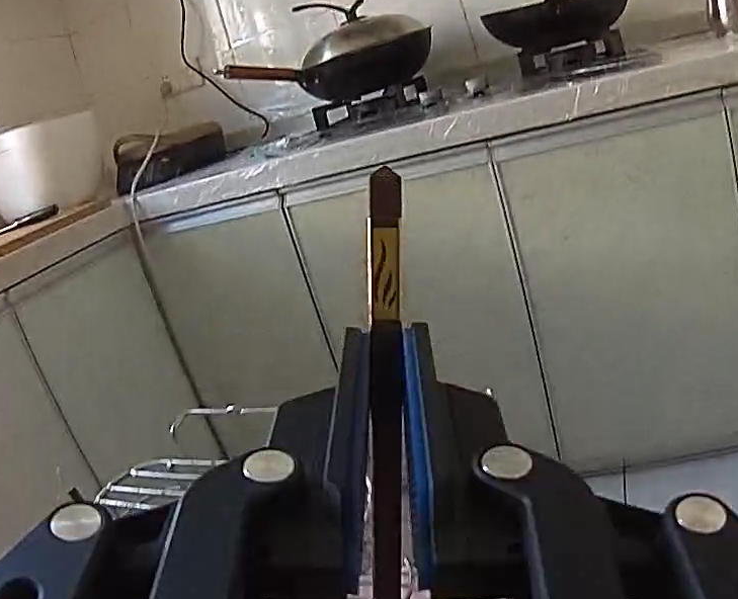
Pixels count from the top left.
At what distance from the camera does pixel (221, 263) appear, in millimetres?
Looks like 1232 millimetres.
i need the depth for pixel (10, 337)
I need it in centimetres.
Maybe 95.8 centimetres.
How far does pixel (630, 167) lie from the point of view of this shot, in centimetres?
Its depth is about 91.5 centimetres.
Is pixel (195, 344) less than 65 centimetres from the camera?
no
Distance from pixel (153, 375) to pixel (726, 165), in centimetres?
117.4 centimetres or so.
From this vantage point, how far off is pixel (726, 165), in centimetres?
It's roughly 86.1 centimetres from the lens.
